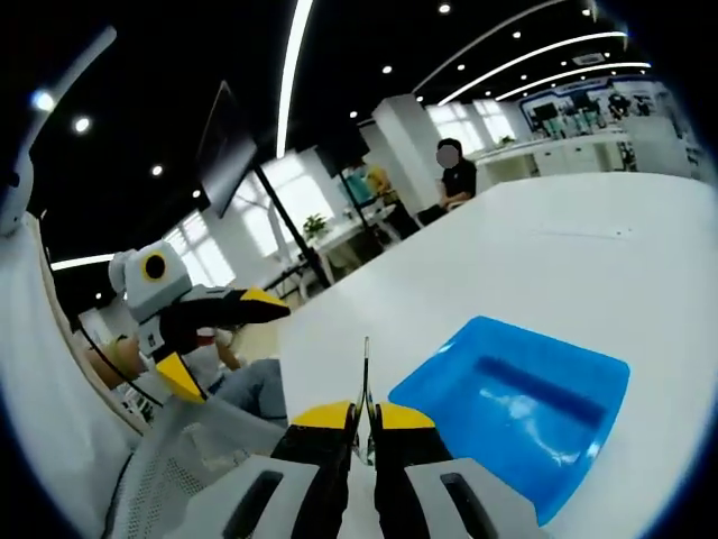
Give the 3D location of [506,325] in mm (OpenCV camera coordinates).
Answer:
(130, 33, 183)

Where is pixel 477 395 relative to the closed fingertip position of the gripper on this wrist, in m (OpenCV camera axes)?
(0.107, 0.042, 0.067)

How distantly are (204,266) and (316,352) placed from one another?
4.18 meters

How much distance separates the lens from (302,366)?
41.0cm

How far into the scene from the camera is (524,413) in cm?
14.6

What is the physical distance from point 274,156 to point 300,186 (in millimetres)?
808

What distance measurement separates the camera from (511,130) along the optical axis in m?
4.59

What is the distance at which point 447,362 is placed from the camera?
0.21m

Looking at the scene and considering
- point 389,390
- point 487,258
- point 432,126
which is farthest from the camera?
point 432,126

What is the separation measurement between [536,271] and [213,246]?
443.1cm

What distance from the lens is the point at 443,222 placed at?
31.07 inches

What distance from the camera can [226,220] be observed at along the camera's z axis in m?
3.58

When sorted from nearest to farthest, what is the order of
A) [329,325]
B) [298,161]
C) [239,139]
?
[329,325] → [239,139] → [298,161]

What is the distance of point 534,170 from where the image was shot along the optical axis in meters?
2.80

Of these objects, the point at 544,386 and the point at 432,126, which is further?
the point at 432,126

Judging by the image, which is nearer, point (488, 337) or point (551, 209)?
point (488, 337)

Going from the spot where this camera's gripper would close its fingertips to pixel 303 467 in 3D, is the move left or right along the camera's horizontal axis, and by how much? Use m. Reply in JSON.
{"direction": "left", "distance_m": 0.020}

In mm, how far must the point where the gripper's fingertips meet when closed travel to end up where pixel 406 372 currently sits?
167

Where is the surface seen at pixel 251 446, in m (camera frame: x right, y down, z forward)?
(-0.130, 0.187, 0.212)

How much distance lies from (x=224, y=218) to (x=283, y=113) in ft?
7.26

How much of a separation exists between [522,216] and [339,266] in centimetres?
267.0

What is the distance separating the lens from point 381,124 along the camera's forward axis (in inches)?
135.69

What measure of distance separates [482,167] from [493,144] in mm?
3714

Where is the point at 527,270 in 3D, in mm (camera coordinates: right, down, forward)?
(267, -29, 314)

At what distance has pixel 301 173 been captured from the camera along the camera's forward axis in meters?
3.88

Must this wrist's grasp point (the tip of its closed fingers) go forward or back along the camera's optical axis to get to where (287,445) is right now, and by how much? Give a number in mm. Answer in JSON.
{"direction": "back", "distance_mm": 64}

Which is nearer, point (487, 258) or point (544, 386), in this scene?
point (544, 386)
